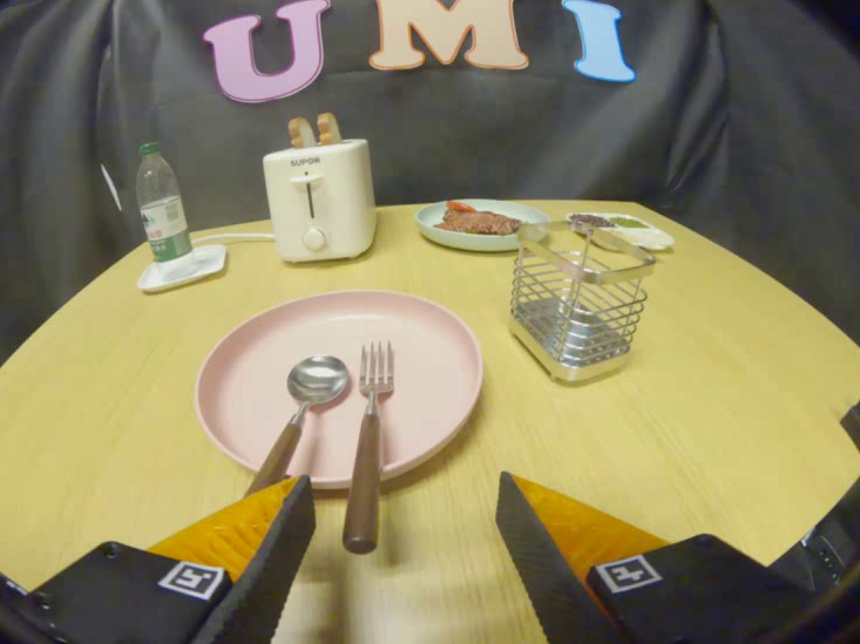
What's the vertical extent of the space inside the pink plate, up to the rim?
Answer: Around 27 millimetres
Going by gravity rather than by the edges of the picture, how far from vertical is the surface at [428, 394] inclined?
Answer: Around 83°
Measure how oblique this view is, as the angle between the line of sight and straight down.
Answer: Around 54°
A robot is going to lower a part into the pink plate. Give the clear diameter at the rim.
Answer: Around 205 millimetres
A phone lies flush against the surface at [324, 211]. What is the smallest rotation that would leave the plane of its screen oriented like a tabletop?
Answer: Around 88°
